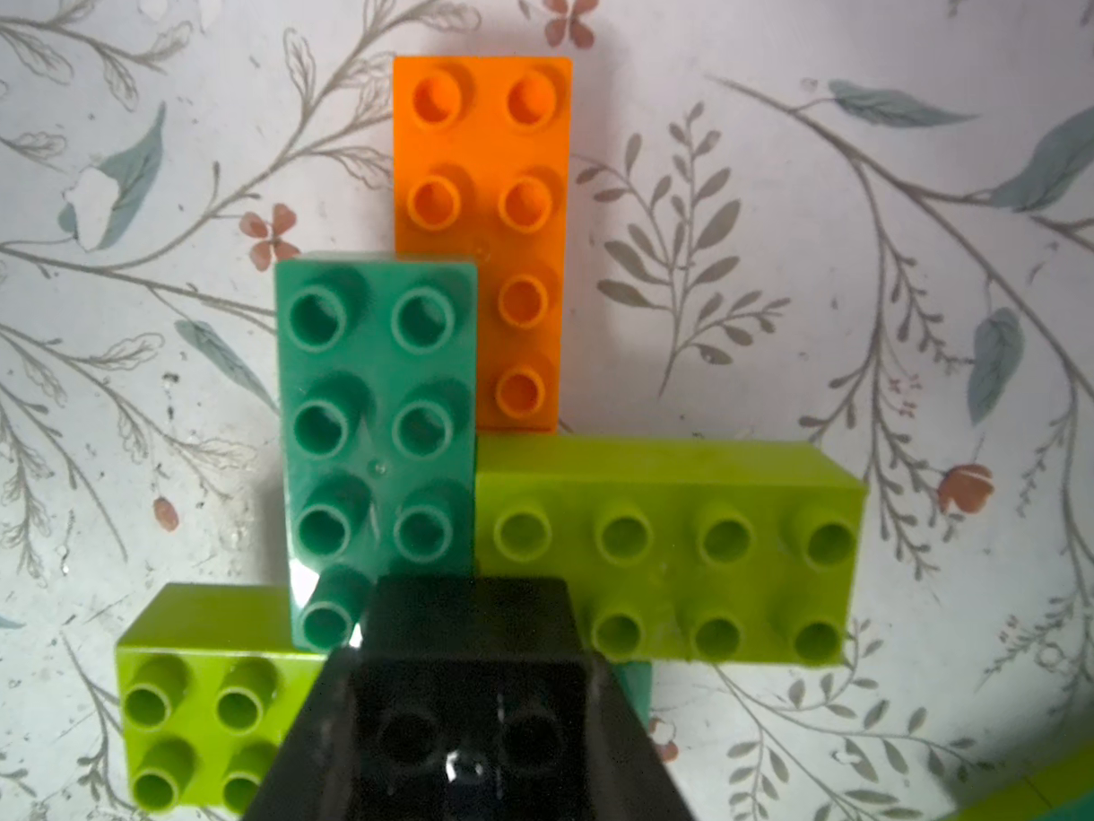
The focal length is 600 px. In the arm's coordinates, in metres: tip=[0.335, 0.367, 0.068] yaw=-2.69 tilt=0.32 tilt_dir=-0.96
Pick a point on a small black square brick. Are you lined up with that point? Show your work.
Small black square brick: pixel (468, 789)
Where the gripper would land: (473, 688)
Gap right in the image ≈ 0.000 m
Gap up in the image ≈ -0.001 m
Image right, in the arm's axes = (cos(yaw), sin(yaw)) = (cos(-2.69), sin(-2.69)) = (-0.900, -0.436)
Image up, in the arm's axes = (-sin(yaw), cos(yaw)) = (0.436, -0.900)
Move = gap right × image right + gap up × image up = 0.000 × (-0.900, -0.436) + (-0.001) × (0.436, -0.900) = (0.000, 0.001) m
New position = tip + move = (0.335, 0.367) + (0.000, 0.001) = (0.335, 0.368) m
Distance to move = √(0.000² + 0.001²) = 0.001 m
Lined up (within 0.02 m)? 0.001 < 0.02, so yes
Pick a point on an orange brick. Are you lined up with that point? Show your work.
Orange brick: pixel (481, 192)
Where the gripper would land: (473, 688)
Gap right in the image ≈ 0.000 m
Gap up in the image ≈ 0.073 m
Image right, in the arm's axes = (cos(yaw), sin(yaw)) = (cos(-2.69), sin(-2.69)) = (-0.900, -0.436)
Image up, in the arm's axes = (-sin(yaw), cos(yaw)) = (0.436, -0.900)
Move = gap right × image right + gap up × image up = 0.000 × (-0.900, -0.436) + 0.073 × (0.436, -0.900) = (0.032, -0.066) m
New position = tip + move = (0.335, 0.367) + (0.032, -0.066) = (0.367, 0.301) m
Distance to move = √(0.032² + (-0.066)²) = 0.073 m
Lined up (within 0.02 m)? 0.073 ≥ 0.02, so no
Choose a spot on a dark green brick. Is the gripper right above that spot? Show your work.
Dark green brick: pixel (374, 416)
Where the gripper would land: (473, 688)
Gap right in the image ≈ -0.016 m
Gap up in the image ≈ 0.040 m
Image right, in the arm's axes = (cos(yaw), sin(yaw)) = (cos(-2.69), sin(-2.69)) = (-0.900, -0.436)
Image up, in the arm's axes = (-sin(yaw), cos(yaw)) = (0.436, -0.900)
Move = gap right × image right + gap up × image up = -0.016 × (-0.900, -0.436) + 0.040 × (0.436, -0.900) = (0.032, -0.029) m
New position = tip + move = (0.335, 0.367) + (0.032, -0.029) = (0.367, 0.338) m
Distance to move = √(0.032² + (-0.029)²) = 0.043 m
Lined up (within 0.02 m)? 0.043 ≥ 0.02, so no
